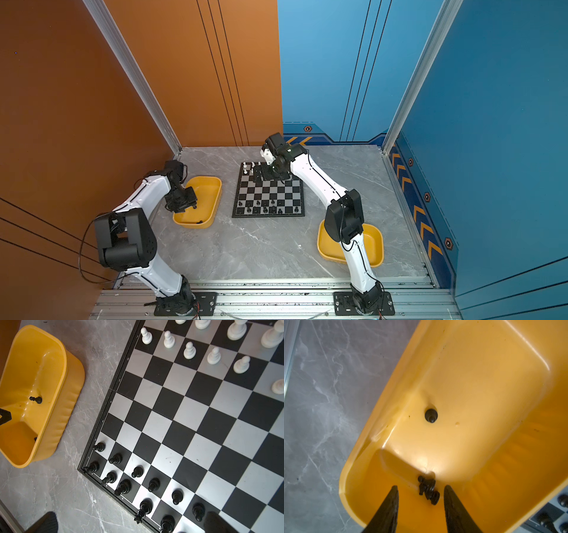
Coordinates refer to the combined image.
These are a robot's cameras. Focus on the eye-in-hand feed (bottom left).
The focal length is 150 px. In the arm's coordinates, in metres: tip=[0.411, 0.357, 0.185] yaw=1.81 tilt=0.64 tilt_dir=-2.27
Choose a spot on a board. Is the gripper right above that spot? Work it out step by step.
Board: pixel (200, 432)
Going straight down, the gripper lands at: (168, 471)
Gap right in the picture ≈ 0.044 m
Gap up in the picture ≈ 0.054 m
Picture right, in the arm's axes = (cos(yaw), sin(yaw)) = (cos(1.81), sin(1.81)) = (-0.237, 0.972)
Picture up, in the arm's axes = (-sin(yaw), cos(yaw)) = (-0.972, -0.237)
Move = gap right · picture right + gap up · picture up = 0.044 · (-0.237, 0.972) + 0.054 · (-0.972, -0.237) = (-0.063, 0.030) m
Target = tip + move = (0.411, 0.357) + (-0.063, 0.030) = (0.348, 0.387) m
Length of the move = √((-0.063)² + 0.030²) = 0.070 m
Lined up (within 0.02 m)? 0.070 ≥ 0.02, so no
